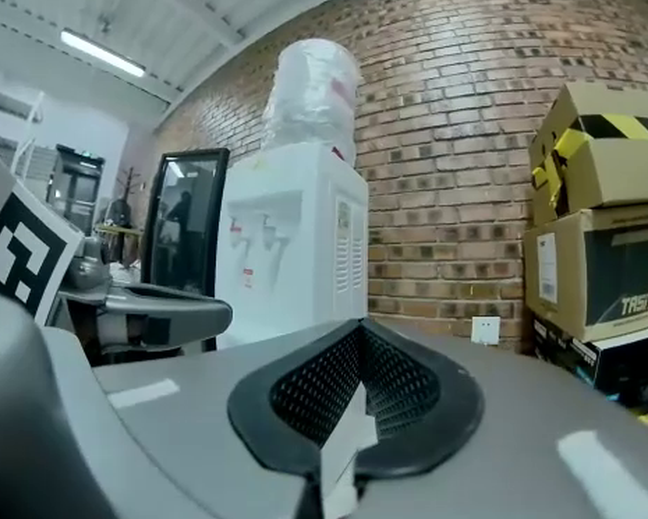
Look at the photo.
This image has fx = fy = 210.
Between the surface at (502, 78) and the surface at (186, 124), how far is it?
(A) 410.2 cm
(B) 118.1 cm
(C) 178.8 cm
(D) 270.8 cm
D
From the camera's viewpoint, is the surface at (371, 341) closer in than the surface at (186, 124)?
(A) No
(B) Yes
B
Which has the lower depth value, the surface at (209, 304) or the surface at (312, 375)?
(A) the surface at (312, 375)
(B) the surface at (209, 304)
A
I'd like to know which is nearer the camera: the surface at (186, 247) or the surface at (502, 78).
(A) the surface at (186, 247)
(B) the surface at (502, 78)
B
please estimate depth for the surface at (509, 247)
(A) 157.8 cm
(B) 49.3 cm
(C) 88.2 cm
B
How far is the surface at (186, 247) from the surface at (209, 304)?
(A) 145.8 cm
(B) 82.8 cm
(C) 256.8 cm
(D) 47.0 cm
B
